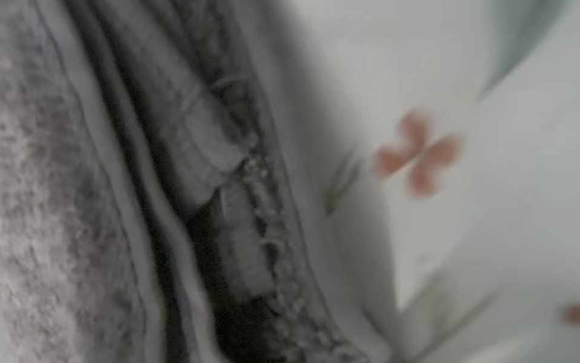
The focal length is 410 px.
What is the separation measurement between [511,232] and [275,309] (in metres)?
0.044

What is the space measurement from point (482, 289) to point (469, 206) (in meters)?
0.014

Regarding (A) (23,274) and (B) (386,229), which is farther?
(A) (23,274)

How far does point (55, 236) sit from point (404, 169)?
3.14 inches

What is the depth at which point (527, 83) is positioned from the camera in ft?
0.202

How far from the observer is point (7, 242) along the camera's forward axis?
0.100m

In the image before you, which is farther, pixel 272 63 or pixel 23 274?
pixel 23 274

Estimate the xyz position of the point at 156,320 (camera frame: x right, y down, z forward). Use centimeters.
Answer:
(-3.2, 3.1, 9.0)

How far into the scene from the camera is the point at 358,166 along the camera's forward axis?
0.251 ft

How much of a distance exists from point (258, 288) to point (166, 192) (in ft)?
0.091

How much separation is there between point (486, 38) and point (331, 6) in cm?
2.3

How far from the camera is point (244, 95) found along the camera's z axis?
7.7 cm

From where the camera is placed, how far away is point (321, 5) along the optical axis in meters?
0.071

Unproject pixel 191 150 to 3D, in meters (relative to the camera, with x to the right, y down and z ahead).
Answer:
(-0.021, -0.006, 0.081)

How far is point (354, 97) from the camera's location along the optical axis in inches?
2.89

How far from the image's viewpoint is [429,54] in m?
0.066

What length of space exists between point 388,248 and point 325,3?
0.042 metres

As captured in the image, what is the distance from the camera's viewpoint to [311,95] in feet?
0.253

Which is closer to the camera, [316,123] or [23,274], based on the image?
[316,123]

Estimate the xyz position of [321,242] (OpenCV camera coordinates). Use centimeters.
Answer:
(0.5, 1.1, 7.9)

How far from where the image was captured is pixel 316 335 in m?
0.083
